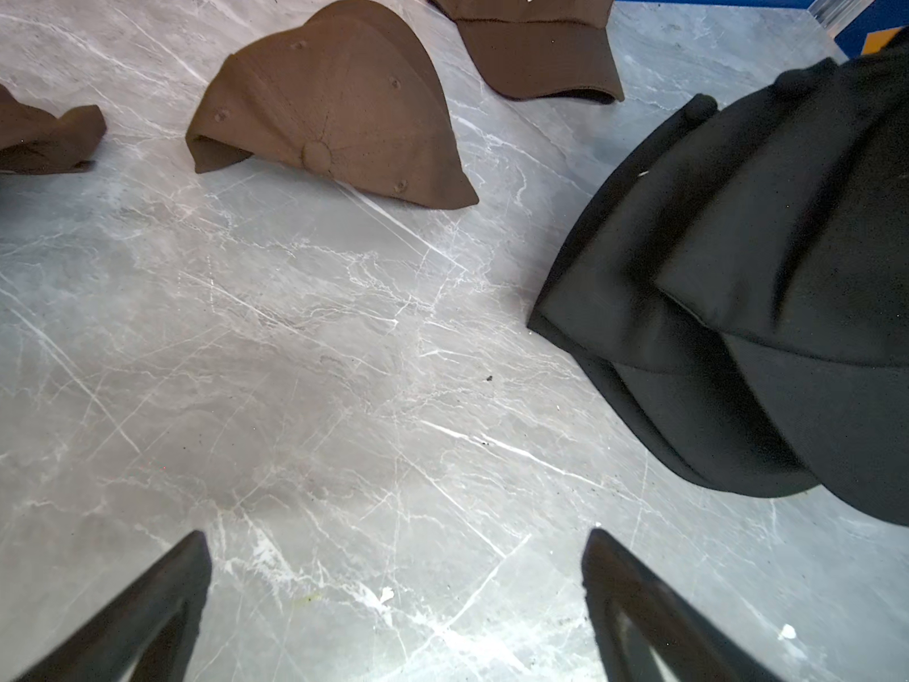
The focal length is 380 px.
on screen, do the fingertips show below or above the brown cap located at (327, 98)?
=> Below.
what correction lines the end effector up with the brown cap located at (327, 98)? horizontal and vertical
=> Left: 40 mm / up: 102 mm.
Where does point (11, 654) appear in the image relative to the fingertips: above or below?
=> Below.
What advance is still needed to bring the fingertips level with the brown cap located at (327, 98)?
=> About 179 mm.
